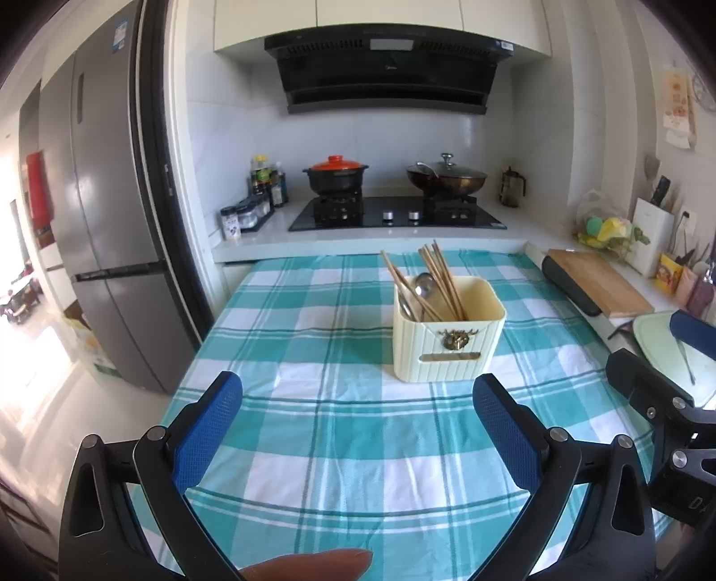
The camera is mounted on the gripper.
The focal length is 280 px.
* **the wok at (445, 179) → the teal plaid tablecloth at (313, 358) length:** 73.3 cm
* **the red-lidded pot at (336, 177) depth:** 91.5 cm
* **distance the cream ribbed utensil holder at (448, 347) to point (546, 106):** 111.2 cm
* **the stove at (394, 217) camera depth:** 94.1 cm
* **the red-lidded pot at (336, 177) to the stove at (394, 217) straight line:** 25.2 cm
* **point-to-point distance the metal spoon at (424, 284)–point (257, 104):** 121.3 cm
* **point (546, 106) depth (from camera):** 71.5 cm
* **depth order the cream ribbed utensil holder at (448, 347) vs point (522, 202) - farther:** point (522, 202)
